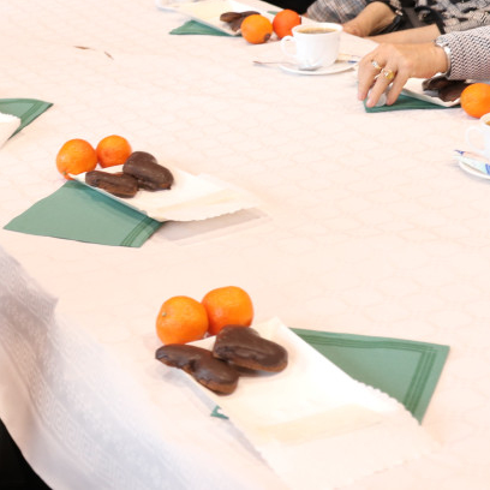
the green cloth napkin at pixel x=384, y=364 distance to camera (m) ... 1.792
